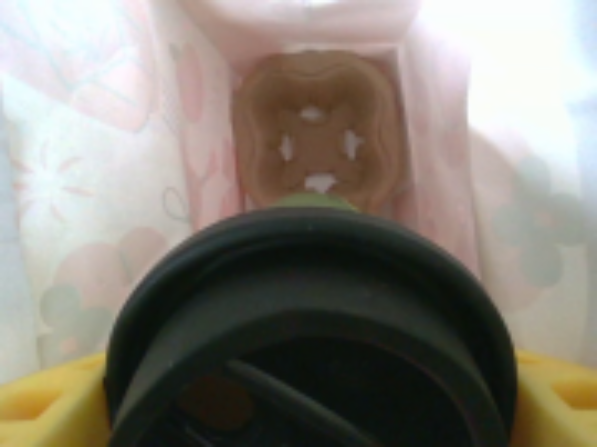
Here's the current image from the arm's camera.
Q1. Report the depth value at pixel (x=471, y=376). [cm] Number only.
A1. 6.1

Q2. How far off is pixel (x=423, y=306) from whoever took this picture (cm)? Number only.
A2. 6.7

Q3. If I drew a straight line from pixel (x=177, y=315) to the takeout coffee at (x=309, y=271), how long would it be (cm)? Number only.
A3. 2.8

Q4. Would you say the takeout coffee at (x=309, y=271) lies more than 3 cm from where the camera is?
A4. Yes.

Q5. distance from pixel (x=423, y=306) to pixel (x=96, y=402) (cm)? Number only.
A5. 6.4

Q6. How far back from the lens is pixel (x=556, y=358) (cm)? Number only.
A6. 7.9

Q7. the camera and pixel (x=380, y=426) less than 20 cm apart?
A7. Yes.

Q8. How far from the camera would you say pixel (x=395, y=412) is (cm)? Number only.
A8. 7.4

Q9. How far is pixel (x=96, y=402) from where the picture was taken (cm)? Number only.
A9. 6.8

